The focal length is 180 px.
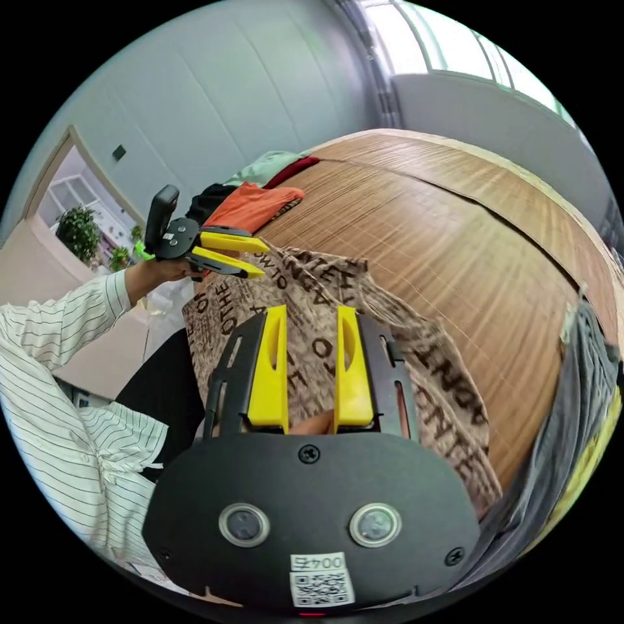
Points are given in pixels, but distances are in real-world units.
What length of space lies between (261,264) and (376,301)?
238mm

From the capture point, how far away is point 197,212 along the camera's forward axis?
2.068ft

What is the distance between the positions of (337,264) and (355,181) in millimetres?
385

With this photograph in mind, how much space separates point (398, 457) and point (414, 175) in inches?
26.46

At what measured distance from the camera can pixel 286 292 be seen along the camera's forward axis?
0.298 m

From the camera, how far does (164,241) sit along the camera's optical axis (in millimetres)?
194

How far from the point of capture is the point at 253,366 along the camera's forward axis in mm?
76

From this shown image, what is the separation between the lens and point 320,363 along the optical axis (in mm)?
226

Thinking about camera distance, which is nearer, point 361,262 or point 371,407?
point 371,407

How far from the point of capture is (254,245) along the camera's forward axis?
24.7 centimetres

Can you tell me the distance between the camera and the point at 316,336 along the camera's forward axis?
24.6 cm

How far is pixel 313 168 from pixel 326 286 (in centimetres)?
66.3

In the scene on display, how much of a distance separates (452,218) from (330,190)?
0.360 meters

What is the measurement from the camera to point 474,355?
7.48 inches

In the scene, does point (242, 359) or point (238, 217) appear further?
point (238, 217)

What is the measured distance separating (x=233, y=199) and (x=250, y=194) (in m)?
0.071

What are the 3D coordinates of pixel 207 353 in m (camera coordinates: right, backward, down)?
(-0.185, -0.280, 0.063)

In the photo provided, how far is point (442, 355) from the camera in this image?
0.641ft

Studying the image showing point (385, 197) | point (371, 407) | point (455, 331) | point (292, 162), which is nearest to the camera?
point (371, 407)

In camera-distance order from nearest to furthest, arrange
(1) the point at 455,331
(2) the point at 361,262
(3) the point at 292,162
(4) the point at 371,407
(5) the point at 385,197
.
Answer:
1. (4) the point at 371,407
2. (1) the point at 455,331
3. (2) the point at 361,262
4. (5) the point at 385,197
5. (3) the point at 292,162

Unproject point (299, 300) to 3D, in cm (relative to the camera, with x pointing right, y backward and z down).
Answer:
(-2.2, -28.1, -2.7)

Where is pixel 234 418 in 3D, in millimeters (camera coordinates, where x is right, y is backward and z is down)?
(-29, -58, 37)

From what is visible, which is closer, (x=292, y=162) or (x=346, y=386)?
(x=346, y=386)
